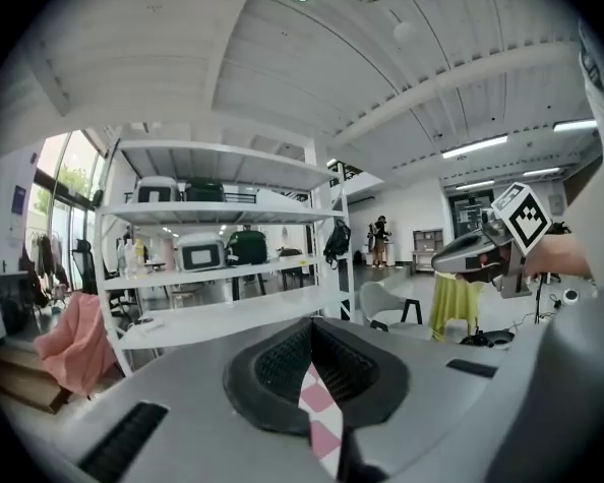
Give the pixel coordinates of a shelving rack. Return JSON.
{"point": [228, 274]}
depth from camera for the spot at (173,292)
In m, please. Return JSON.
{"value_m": 1.59}
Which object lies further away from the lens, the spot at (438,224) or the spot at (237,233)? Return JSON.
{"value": "spot at (438,224)"}
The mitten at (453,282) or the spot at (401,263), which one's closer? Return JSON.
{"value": null}
